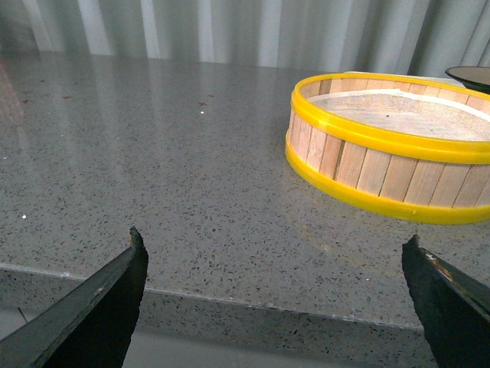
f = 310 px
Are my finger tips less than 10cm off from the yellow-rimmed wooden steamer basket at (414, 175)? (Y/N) N
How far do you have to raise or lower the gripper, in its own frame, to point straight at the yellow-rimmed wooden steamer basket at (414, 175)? 3.2cm down
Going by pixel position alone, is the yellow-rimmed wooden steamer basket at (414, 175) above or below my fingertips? above
